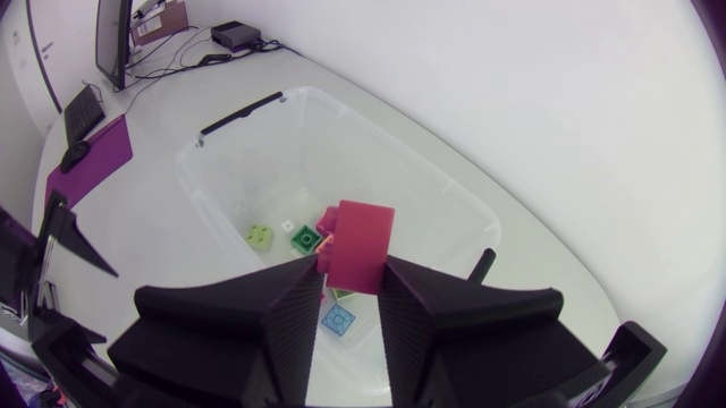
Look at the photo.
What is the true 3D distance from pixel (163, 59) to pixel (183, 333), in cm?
111.8 cm

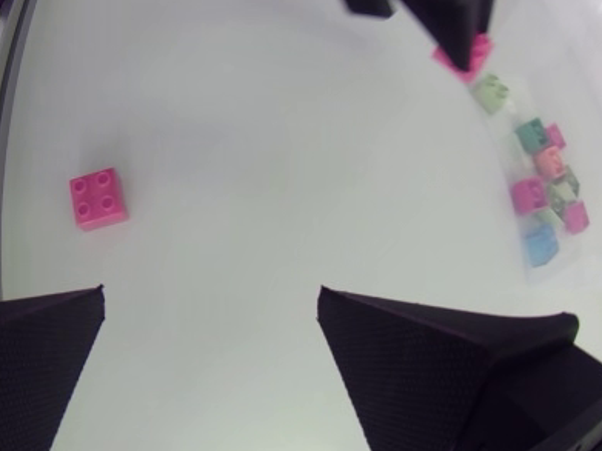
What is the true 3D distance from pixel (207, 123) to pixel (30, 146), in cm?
13.8 cm

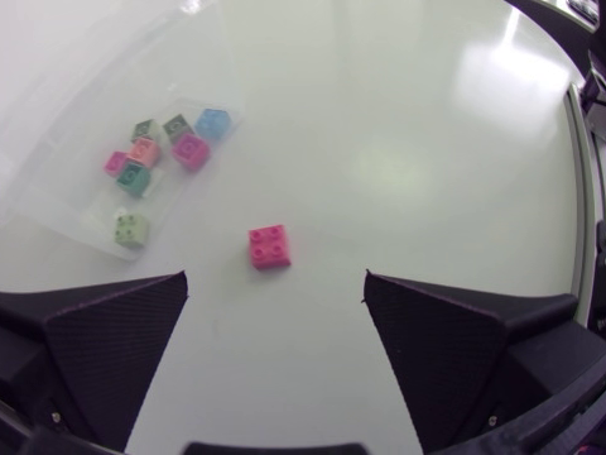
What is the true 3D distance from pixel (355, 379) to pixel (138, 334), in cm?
19.0 cm

